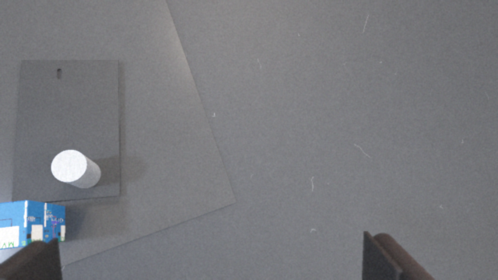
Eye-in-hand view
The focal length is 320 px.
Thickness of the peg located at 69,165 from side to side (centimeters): 3
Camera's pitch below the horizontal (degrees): 72
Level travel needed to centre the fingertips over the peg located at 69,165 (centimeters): 14
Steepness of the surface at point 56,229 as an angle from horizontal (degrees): 90
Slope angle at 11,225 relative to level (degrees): 0
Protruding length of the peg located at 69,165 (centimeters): 6
